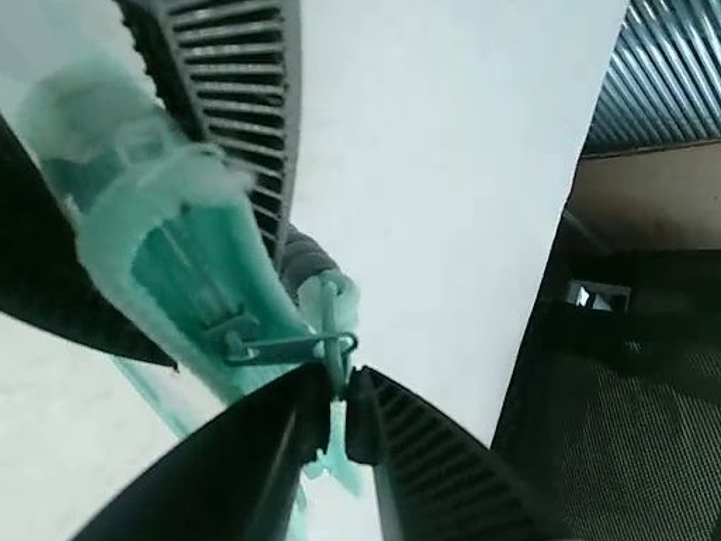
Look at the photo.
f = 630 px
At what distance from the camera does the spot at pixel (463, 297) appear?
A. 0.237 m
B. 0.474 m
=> B. 0.474 m
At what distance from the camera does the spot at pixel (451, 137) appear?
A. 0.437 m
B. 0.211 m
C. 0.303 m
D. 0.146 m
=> A. 0.437 m
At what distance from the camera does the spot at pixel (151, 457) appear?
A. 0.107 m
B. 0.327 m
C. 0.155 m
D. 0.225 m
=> B. 0.327 m
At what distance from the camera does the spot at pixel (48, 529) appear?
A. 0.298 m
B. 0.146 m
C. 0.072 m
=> A. 0.298 m
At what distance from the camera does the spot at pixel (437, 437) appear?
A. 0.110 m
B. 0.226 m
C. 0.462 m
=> A. 0.110 m
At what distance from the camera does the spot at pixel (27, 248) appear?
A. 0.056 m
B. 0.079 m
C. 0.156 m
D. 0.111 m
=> D. 0.111 m
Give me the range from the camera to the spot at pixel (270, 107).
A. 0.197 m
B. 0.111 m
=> B. 0.111 m
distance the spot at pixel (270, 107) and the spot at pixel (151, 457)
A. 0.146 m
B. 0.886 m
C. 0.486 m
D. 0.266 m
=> D. 0.266 m
